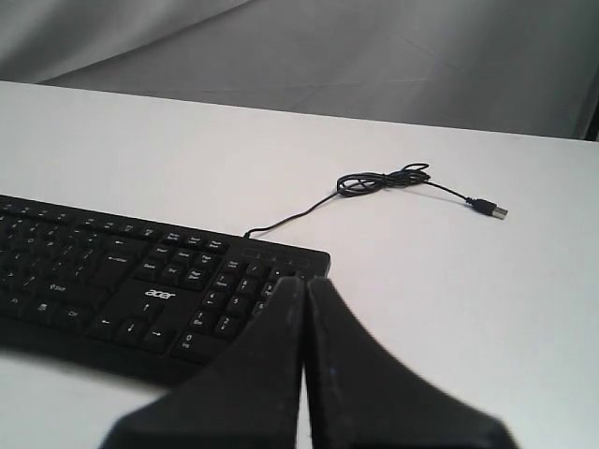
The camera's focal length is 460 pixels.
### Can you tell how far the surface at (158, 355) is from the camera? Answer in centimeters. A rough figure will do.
30 centimeters

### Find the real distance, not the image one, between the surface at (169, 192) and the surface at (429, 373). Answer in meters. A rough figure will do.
0.32 meters

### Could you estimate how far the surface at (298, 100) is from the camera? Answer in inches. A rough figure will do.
46 inches

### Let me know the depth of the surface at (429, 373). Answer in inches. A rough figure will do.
13 inches

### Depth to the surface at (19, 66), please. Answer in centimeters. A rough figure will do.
121 centimeters

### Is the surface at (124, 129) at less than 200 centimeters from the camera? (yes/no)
Yes

